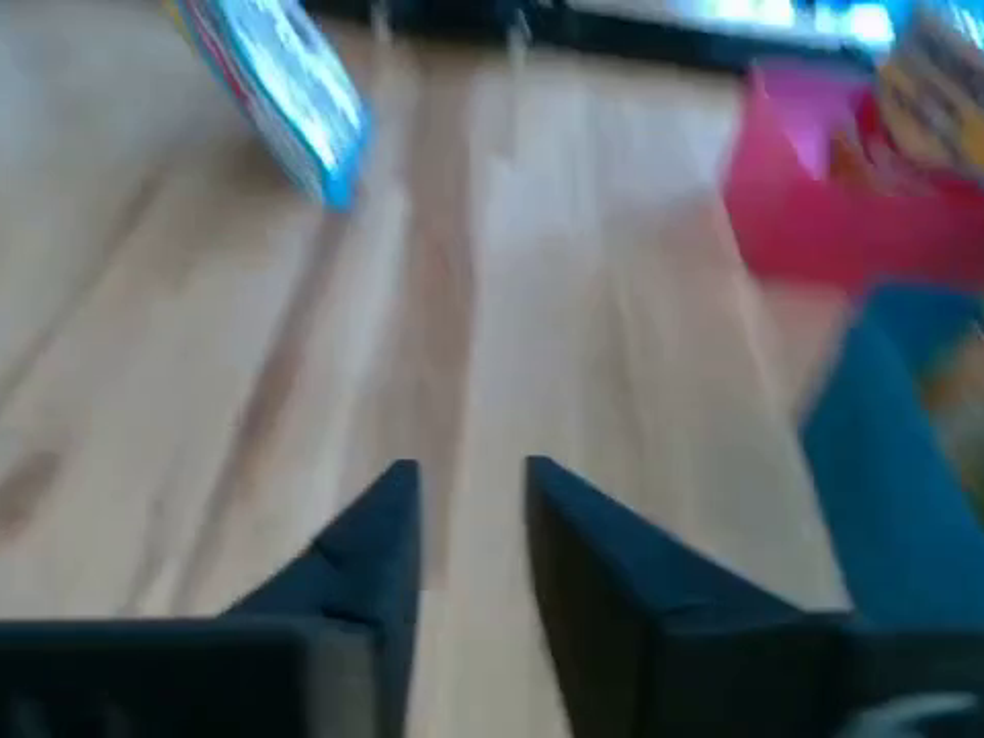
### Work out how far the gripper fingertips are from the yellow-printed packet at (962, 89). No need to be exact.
36 cm.

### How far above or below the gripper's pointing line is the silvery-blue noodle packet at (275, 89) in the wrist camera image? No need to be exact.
7 cm up.

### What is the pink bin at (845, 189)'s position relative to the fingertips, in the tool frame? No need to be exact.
20 cm to the right, 2 cm up, 24 cm forward.

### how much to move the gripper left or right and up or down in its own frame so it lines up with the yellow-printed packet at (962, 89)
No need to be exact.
25 cm to the right, 7 cm up.

